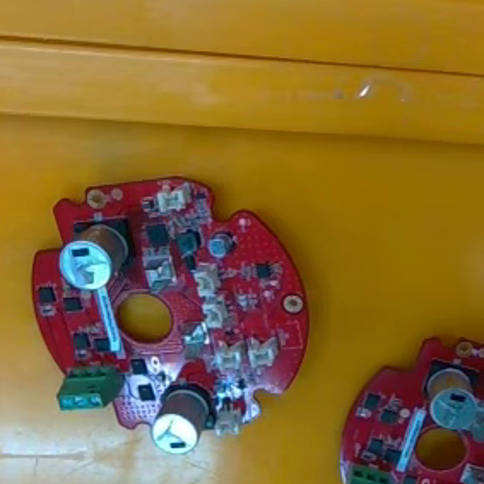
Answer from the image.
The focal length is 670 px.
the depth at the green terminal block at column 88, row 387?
22.0 centimeters

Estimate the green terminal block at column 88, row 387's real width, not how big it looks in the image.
1.9 centimeters

